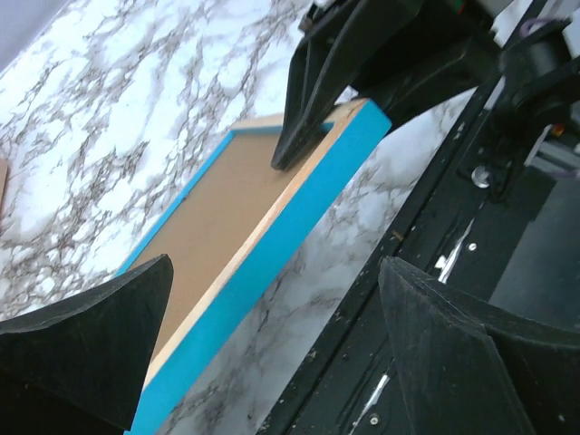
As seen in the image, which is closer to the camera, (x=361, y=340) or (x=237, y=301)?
(x=237, y=301)

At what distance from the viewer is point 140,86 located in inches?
22.90

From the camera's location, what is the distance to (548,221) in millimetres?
444

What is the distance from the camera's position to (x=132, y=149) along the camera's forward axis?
0.550m

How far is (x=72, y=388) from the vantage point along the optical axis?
8.0 centimetres

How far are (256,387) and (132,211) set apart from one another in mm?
303

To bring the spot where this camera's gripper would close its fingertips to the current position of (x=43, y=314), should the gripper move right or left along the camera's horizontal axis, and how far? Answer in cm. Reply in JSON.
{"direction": "left", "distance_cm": 5.5}

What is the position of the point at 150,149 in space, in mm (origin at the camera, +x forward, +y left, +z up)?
(546, 219, 112)

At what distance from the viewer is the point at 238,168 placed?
0.311 meters

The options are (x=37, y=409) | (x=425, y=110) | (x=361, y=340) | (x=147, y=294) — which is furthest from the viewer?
(x=361, y=340)

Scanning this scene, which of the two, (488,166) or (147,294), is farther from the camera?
(488,166)

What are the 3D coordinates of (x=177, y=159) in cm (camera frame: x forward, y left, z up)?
(53.5, 17.4, 9.3)

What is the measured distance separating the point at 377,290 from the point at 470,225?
147 millimetres

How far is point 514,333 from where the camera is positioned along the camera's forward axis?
0.227ft

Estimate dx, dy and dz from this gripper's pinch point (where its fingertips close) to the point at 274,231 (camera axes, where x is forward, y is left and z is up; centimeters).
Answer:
(1.2, 0.2, 1.4)

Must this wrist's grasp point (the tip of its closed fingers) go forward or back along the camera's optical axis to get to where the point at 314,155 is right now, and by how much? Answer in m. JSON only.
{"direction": "forward", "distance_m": 0.024}

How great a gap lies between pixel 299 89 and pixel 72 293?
0.455 meters

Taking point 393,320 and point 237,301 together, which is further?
point 237,301

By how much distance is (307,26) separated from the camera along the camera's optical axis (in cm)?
22.0

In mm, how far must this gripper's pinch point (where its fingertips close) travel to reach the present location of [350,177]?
60

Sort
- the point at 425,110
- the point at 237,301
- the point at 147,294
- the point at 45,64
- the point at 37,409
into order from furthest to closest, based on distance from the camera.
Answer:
the point at 45,64
the point at 425,110
the point at 237,301
the point at 147,294
the point at 37,409

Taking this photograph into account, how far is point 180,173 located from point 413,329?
0.477 metres

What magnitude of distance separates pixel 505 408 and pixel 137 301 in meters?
0.102

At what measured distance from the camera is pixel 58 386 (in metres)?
0.075

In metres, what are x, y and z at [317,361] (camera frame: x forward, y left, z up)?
(0.439, -0.031, -0.173)

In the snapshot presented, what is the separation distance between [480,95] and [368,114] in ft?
1.383

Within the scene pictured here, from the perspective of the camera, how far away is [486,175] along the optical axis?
18.38 inches
